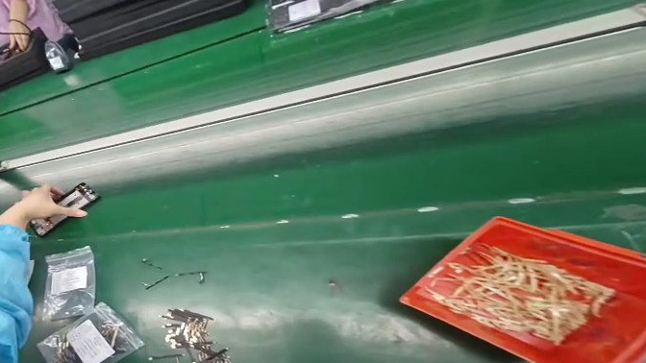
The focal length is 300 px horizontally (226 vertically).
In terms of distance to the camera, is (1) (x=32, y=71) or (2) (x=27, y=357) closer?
(2) (x=27, y=357)

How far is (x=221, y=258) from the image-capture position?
0.41m

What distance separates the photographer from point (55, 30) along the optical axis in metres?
0.89

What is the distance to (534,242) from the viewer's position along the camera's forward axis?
0.45 metres

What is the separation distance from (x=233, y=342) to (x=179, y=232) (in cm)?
21.4

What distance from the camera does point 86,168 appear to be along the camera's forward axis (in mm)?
531

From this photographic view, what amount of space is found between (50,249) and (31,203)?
0.12m

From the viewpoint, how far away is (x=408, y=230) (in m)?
0.47

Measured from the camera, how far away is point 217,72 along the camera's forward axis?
71.2 cm

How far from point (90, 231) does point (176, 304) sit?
0.25m

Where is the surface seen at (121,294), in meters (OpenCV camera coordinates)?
(-0.255, 0.214, 0.354)

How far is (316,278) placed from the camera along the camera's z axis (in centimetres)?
41.1

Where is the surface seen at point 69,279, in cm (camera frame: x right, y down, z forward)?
(-35.6, 19.7, 34.9)

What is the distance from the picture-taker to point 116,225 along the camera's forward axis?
433mm

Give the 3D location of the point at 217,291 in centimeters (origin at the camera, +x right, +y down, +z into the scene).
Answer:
(-11.2, 18.9, 38.1)

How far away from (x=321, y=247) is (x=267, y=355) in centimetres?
18.7

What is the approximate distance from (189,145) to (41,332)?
0.51 meters

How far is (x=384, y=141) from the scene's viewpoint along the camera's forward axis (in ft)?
1.85

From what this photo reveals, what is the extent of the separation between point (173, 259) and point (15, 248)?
23.3 centimetres
